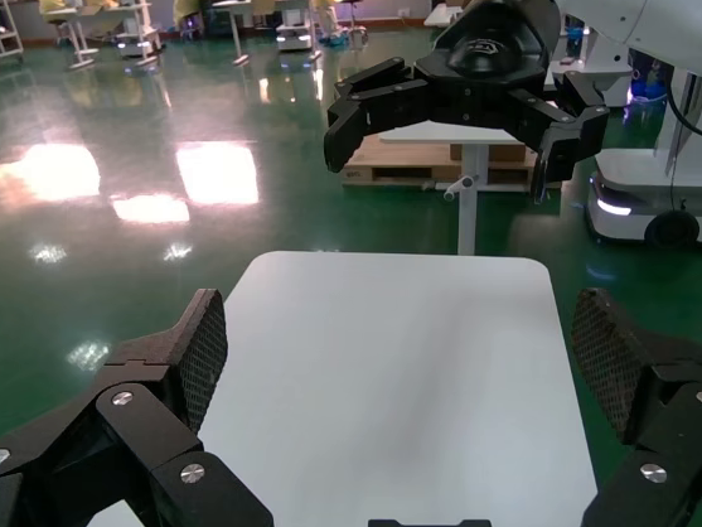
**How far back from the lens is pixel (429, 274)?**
around 926 mm

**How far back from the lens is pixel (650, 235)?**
around 2005 mm

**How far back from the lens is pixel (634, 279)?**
around 1893 mm

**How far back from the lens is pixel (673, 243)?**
around 2004 mm

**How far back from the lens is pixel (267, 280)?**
around 905 mm

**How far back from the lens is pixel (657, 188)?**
around 1913 mm

